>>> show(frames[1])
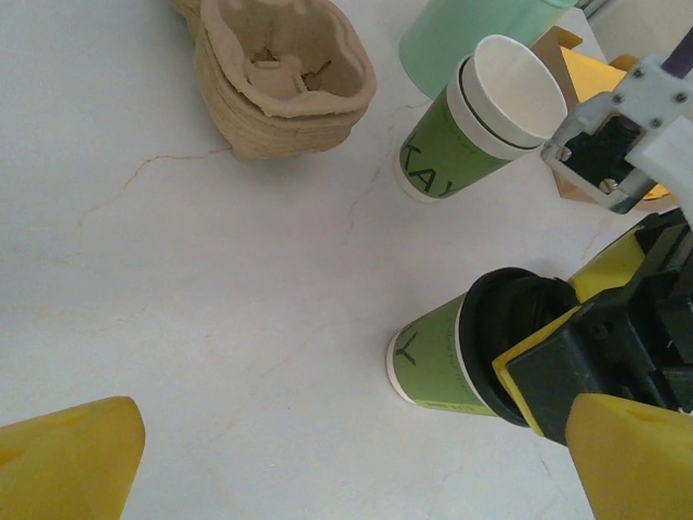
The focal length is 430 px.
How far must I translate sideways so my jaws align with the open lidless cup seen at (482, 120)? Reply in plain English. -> The lateral shift required before the jaws line up with the open lidless cup seen at (482, 120) is 9.0 centimetres to the right.
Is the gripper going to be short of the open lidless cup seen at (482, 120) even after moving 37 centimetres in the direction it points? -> no
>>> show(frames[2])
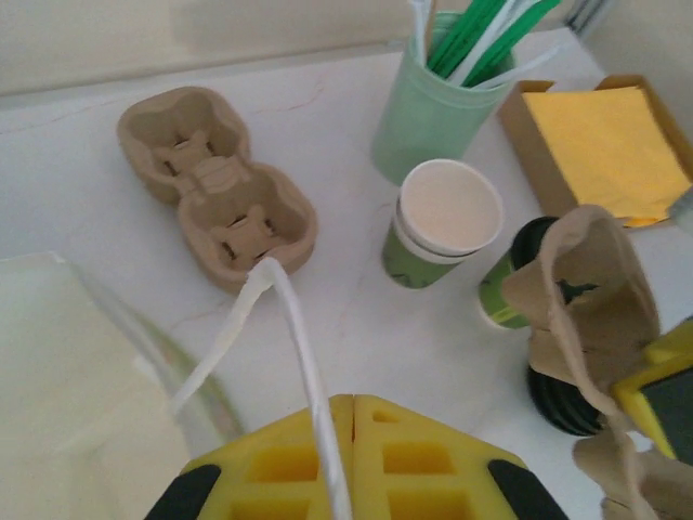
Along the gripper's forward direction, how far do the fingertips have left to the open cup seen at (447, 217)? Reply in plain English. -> To be level with the open cup seen at (447, 217), the gripper must still advance 26.5 centimetres.
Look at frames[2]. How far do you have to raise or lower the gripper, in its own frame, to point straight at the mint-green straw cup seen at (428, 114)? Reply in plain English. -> Viewed through the wrist-mounted camera, the mint-green straw cup seen at (428, 114) is displaced vertically from the gripper's boresight by 2.1 centimetres up.
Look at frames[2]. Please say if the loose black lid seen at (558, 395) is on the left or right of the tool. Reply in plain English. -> With respect to the fingers, the loose black lid seen at (558, 395) is located on the right.
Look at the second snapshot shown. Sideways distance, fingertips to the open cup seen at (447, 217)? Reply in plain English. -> Seen from the wrist camera, the open cup seen at (447, 217) is offset from the fingertips by 7.9 centimetres to the right.
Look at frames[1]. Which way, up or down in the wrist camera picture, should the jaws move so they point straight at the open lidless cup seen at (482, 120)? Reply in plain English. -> For the jaws to point directly at the open lidless cup seen at (482, 120), the camera frame direction is up.
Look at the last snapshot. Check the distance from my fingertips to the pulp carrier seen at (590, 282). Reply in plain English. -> The straight-line distance between the gripper tips and the pulp carrier seen at (590, 282) is 23.4 centimetres.
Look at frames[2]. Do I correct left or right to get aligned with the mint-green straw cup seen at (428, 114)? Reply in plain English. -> With the gripper as reference, the mint-green straw cup seen at (428, 114) sits to the right.
